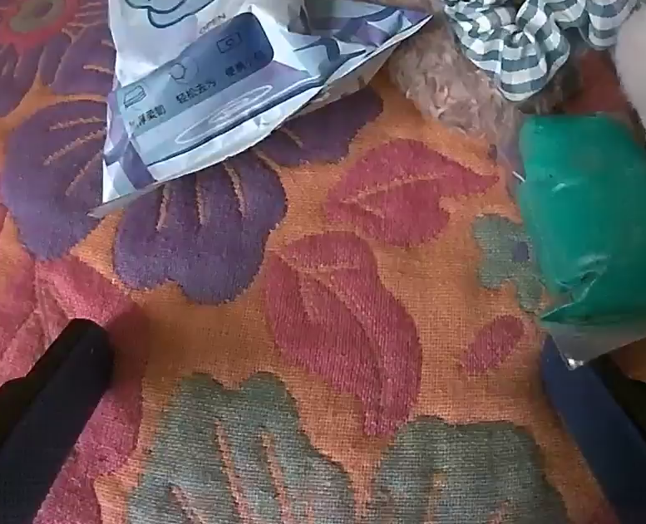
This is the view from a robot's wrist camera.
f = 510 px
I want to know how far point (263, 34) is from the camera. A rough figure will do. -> 11 centimeters
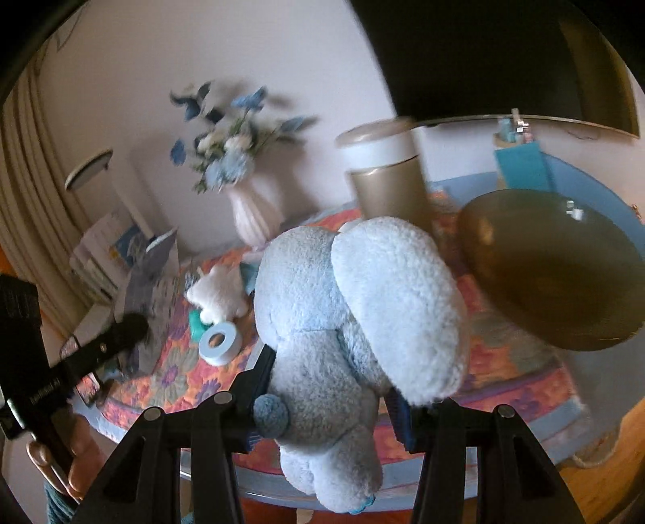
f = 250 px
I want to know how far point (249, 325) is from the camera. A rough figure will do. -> 36 centimeters
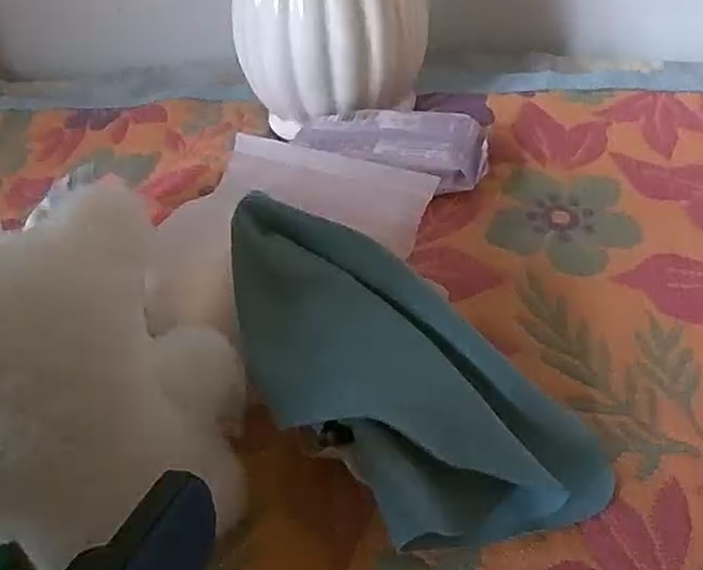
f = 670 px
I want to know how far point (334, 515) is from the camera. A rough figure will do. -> 16 centimeters
